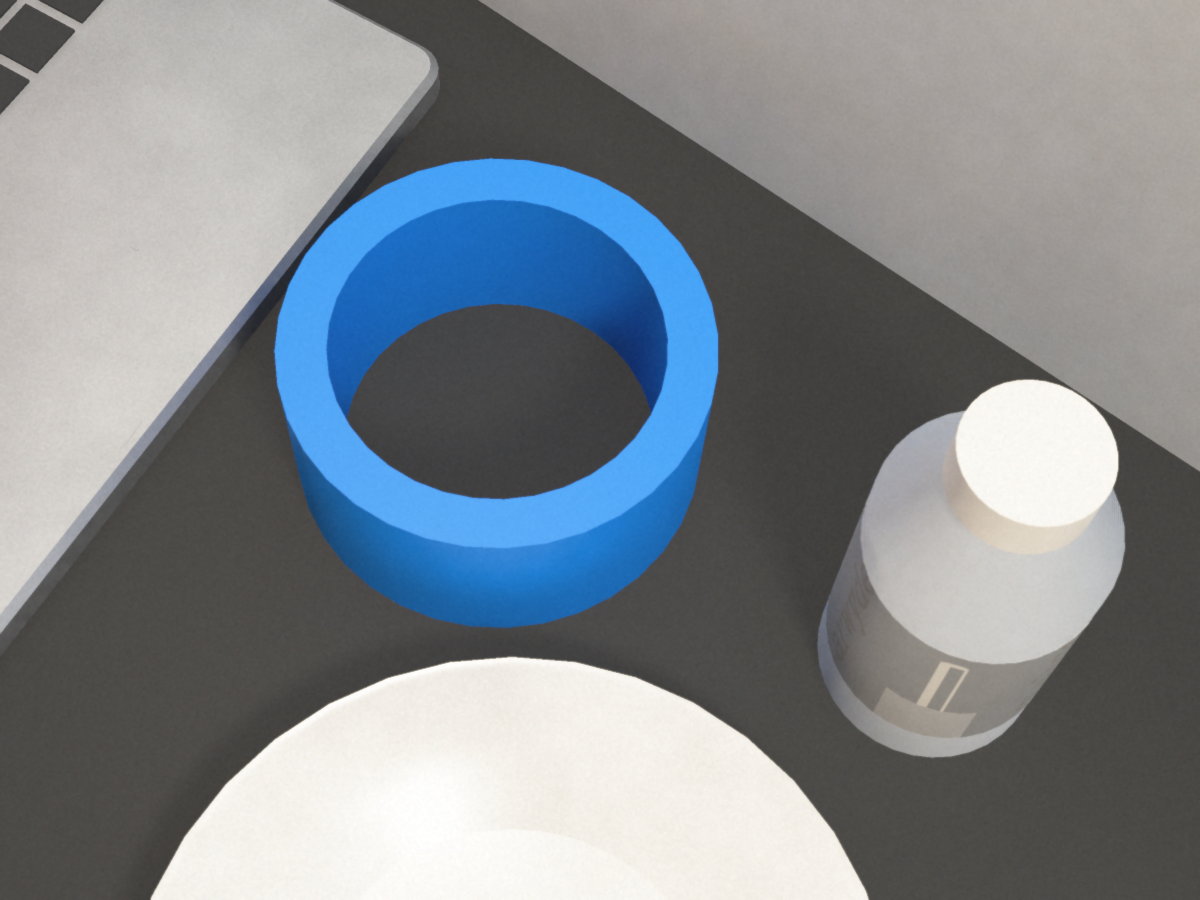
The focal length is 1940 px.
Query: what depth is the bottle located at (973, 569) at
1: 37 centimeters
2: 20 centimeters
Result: 1
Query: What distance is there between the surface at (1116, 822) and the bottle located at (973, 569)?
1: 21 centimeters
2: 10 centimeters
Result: 2
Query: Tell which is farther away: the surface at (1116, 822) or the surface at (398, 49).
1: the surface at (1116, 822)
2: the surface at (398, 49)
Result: 2
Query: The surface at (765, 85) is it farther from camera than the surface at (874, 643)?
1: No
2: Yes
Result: 2
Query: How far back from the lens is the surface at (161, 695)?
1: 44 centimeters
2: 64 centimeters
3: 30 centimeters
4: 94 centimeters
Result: 1
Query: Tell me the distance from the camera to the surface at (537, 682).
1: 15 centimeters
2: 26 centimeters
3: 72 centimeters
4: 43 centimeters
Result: 4
